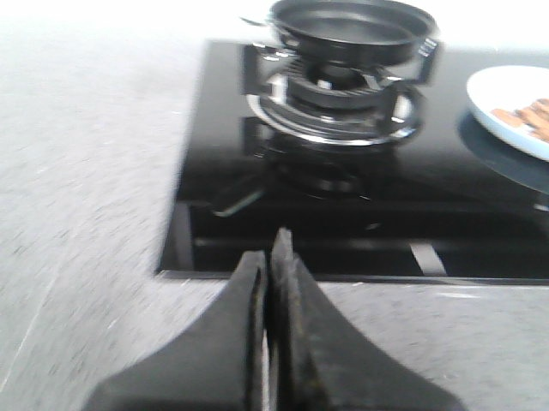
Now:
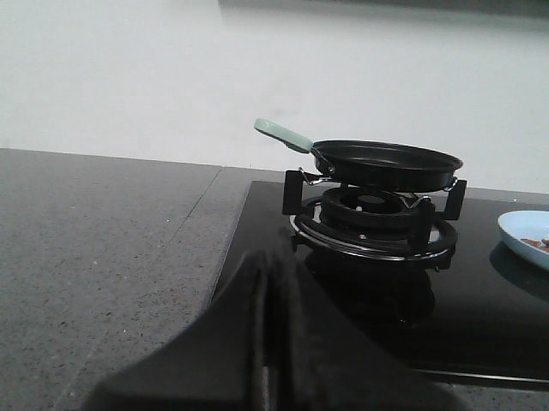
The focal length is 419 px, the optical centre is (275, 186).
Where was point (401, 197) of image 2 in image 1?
[368, 71]
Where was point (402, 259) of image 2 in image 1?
[369, 143]
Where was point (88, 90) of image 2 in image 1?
out of view
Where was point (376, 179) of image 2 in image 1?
[342, 58]
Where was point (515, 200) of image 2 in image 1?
[492, 49]
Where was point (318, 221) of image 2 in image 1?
[280, 101]
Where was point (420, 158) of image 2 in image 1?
[395, 17]
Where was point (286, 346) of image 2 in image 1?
on the gripper
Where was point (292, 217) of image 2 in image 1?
[252, 97]
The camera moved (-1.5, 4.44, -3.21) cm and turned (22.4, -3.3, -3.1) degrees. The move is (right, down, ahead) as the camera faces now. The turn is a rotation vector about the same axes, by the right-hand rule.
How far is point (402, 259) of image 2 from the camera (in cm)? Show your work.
In image 1: (369, 143)
Lens distortion: small
With the camera's turn undone = (369, 143) rotated by (-22.4, 3.3, 3.1) degrees = (397, 317)
Disparity in y = 317 − 259 = 58 px
Pixels from centre = 317 − 186 = 131 px
Depth = (focal length × move down − pixels from centre × move ahead) / disparity = (419 × 4.44 − 131 × (-3.21)) / 58 = (1860.36 − (-420.51)) / 58 = 2280.87 / 58 = 39.3 cm
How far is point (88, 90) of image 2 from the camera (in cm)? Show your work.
In image 1: out of view, so can't triangulate
Depth ≈ 71.0 cm
